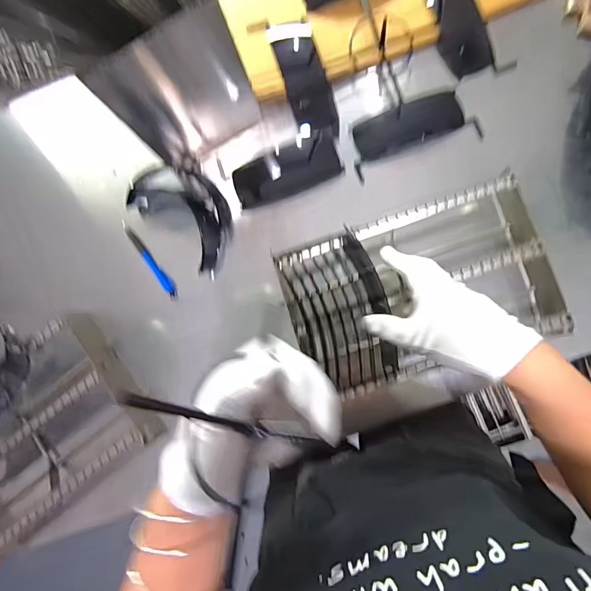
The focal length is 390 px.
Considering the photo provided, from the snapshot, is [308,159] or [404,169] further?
[308,159]

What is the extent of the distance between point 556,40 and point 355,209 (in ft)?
1.174

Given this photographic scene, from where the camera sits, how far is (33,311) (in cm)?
56.9

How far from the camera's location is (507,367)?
1.016ft

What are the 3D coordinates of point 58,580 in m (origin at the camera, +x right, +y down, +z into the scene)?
(-0.902, 1.085, 1.493)

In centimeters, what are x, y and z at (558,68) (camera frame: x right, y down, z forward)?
(36.4, -31.4, 52.6)

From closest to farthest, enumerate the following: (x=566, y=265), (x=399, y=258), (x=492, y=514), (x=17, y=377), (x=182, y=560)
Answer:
1. (x=492, y=514)
2. (x=182, y=560)
3. (x=399, y=258)
4. (x=17, y=377)
5. (x=566, y=265)

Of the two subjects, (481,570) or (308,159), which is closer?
(481,570)

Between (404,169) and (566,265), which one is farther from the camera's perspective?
(566,265)

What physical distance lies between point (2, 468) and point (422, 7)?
910 mm

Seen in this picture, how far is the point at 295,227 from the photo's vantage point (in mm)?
545

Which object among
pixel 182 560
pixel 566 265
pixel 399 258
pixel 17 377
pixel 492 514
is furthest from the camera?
pixel 566 265

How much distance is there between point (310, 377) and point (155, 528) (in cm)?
15.8

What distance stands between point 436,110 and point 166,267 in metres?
0.470

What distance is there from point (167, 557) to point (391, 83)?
0.592 m

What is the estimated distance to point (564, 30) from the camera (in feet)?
1.710

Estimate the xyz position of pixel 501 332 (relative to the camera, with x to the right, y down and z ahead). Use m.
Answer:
(0.181, 0.032, 0.332)

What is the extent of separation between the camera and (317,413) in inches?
9.67

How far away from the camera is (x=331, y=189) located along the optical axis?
0.540 metres

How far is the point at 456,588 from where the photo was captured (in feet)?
0.626

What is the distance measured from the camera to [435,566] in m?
0.207

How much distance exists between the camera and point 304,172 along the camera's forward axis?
2.190 feet

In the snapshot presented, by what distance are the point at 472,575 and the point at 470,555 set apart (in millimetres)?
13
